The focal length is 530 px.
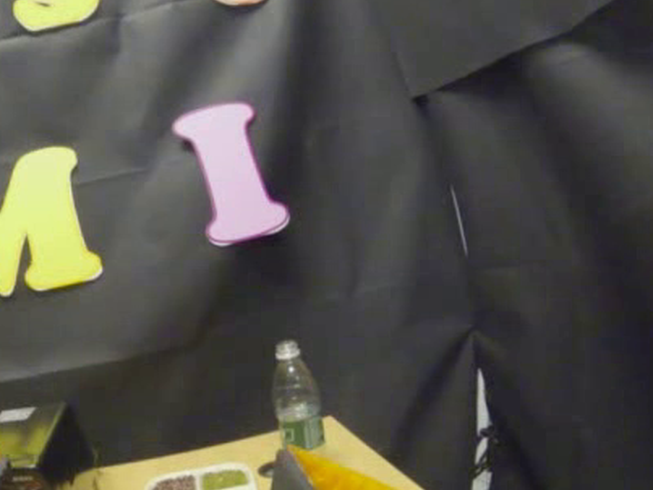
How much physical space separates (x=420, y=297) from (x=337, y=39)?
2.148ft

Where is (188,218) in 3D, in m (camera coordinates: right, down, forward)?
(-0.262, -0.059, 0.966)

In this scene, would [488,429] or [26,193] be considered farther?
[488,429]

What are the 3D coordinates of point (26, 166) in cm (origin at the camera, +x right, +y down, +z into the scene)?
(-57.5, -18.4, 87.9)

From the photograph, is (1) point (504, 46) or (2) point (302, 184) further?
(2) point (302, 184)

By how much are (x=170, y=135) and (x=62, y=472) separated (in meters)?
0.74

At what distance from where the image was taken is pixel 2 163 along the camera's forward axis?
0.86 metres

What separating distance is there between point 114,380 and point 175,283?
9.63 inches

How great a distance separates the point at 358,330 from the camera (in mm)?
1066

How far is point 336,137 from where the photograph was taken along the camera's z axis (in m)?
1.08

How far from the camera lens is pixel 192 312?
3.115 ft

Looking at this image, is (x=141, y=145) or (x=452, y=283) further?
(x=452, y=283)

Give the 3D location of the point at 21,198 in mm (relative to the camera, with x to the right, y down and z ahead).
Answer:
(-580, -108, 870)

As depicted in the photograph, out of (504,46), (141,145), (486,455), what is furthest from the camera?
(486,455)

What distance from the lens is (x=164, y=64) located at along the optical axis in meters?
0.97

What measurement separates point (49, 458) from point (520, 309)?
872mm

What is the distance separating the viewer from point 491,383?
109.1cm

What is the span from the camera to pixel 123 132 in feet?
3.11

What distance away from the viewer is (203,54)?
3.317ft

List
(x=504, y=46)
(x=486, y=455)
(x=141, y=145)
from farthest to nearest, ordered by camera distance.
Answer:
(x=486, y=455) → (x=141, y=145) → (x=504, y=46)

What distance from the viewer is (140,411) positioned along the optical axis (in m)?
0.90

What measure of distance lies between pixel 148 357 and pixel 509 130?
2.740 feet

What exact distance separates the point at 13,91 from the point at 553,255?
1.11 meters
